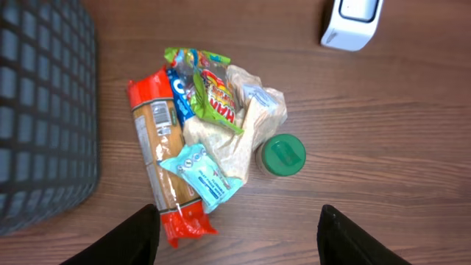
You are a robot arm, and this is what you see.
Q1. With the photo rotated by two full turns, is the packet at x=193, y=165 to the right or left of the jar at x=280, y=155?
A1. left

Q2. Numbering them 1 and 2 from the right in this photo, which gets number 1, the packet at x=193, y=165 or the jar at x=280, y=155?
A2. the jar

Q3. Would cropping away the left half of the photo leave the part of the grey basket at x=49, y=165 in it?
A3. no

